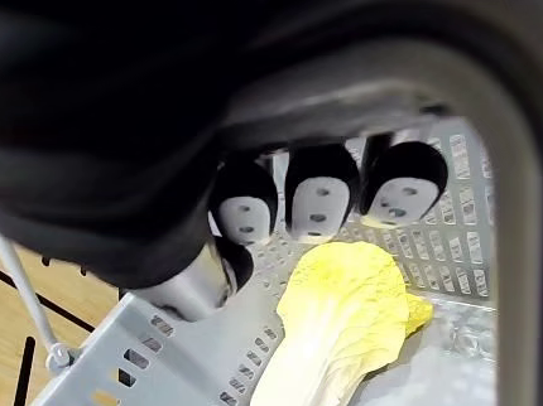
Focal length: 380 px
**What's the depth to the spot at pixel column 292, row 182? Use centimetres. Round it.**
10 centimetres

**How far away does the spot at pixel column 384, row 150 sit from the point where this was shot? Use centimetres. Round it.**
10 centimetres

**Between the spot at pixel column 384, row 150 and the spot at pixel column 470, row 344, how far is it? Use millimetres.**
238 millimetres

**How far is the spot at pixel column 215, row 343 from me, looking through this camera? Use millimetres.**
245 millimetres

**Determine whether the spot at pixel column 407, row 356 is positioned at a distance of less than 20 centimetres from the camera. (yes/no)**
no

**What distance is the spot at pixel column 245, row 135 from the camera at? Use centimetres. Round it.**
7 centimetres

